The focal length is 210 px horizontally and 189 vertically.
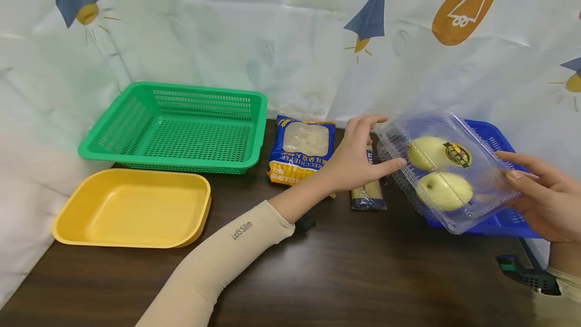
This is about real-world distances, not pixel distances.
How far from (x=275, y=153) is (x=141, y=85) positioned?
15.35 inches

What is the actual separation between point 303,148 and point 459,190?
34.4 cm

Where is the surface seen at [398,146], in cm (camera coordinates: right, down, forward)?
(17.3, -3.4, 36.5)

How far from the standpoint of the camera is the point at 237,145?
582mm

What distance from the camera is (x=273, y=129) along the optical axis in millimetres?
610

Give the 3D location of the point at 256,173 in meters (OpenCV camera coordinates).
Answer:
(-0.110, 0.028, 0.540)

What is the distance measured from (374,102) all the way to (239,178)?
449 millimetres

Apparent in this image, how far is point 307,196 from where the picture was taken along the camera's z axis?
1.086 ft

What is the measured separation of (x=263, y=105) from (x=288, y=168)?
0.192m

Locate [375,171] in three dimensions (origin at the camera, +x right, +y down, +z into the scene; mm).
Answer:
(121, 14, 332)

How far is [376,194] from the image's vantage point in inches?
20.36

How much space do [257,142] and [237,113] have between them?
211mm

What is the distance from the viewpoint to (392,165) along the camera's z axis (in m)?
0.333

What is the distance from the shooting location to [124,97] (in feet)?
1.655

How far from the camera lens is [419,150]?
1.097ft

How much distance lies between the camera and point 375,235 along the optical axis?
507 millimetres

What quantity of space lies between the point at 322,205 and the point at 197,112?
464 mm

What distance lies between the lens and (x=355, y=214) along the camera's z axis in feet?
1.709
